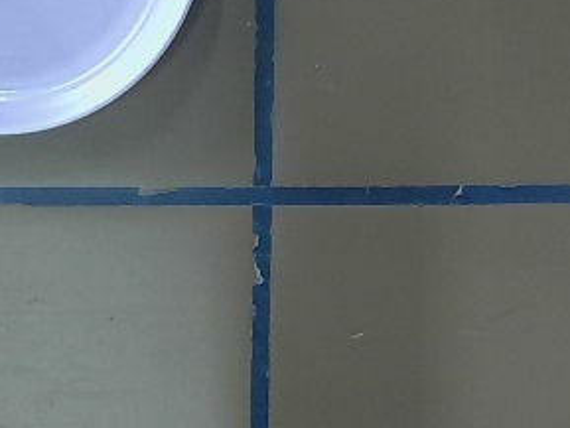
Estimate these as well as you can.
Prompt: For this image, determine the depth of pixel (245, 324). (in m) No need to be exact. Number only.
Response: 0.49

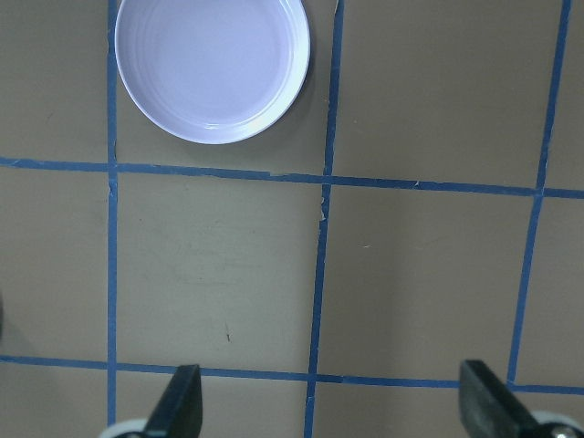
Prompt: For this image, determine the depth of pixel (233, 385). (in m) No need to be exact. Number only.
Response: 0.52

